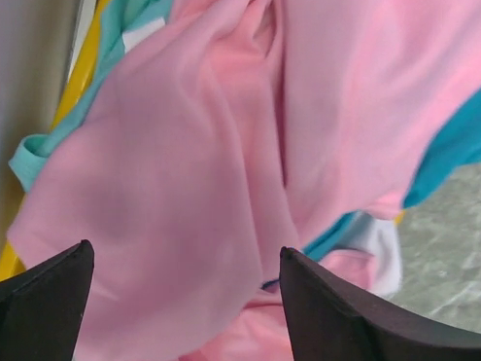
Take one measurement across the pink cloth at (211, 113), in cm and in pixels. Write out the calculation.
Actual size ~ 14.9 cm
Edge pixels: (126, 57), (354, 209)
Apparent size = sqrt((354 - 126)**2 + (209 - 57)**2) = 274 px
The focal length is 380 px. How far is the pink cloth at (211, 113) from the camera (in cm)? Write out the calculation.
Distance from the camera = focal length * actual size / apparent size = 380 * 14.9 / 274 = 20.7 cm
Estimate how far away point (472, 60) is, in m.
0.22
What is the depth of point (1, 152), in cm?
22.2
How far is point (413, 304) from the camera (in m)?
0.36
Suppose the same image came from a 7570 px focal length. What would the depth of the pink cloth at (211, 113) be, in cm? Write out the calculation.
Distance from the camera = focal length * actual size / apparent size = 7570 * 14.9 / 274 = 411.7 cm
